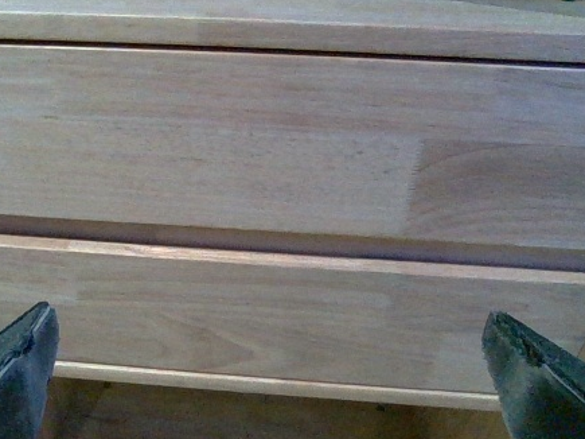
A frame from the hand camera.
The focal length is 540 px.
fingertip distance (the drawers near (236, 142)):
270 millimetres
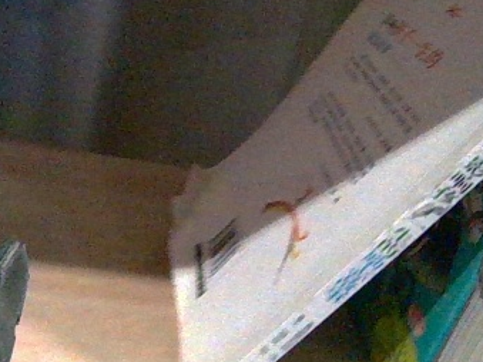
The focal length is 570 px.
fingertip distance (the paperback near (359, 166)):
113 millimetres
